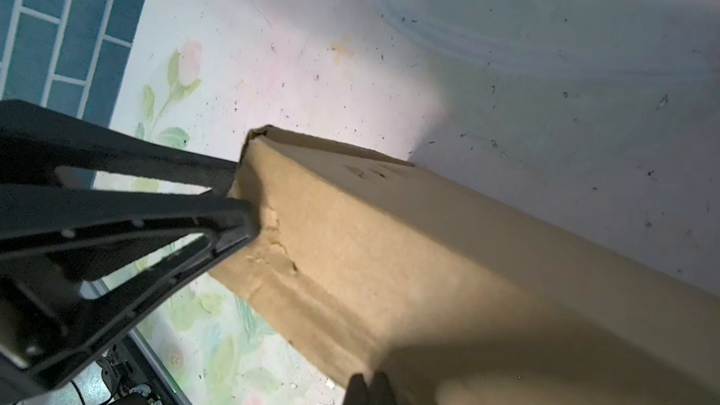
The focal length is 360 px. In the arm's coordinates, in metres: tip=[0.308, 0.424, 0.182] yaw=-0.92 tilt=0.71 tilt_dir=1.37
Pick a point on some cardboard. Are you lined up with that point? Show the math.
Cardboard: at (572, 372)
Where the gripper would land, going straight down: (483, 278)
Offset right in the image ≈ 0.049 m
Offset up in the image ≈ 0.014 m, after correcting for the viewing angle (in raw pixels, the point is below the landing spot)
Image right, in the arm's axes = (cos(yaw), sin(yaw)) = (cos(-0.92), sin(-0.92)) = (0.606, -0.796)
Image up, in the arm's axes = (-sin(yaw), cos(yaw)) = (0.796, 0.606)
Move = offset right × image right + offset up × image up = 0.049 × (0.606, -0.796) + 0.014 × (0.796, 0.606) = (0.041, -0.031) m
New position = tip + move = (0.308, 0.424) + (0.041, -0.031) = (0.349, 0.393) m
Distance to move = √(0.041² + (-0.031)²) = 0.051 m
Lined up (within 0.02 m)? 0.051 ≥ 0.02, so no
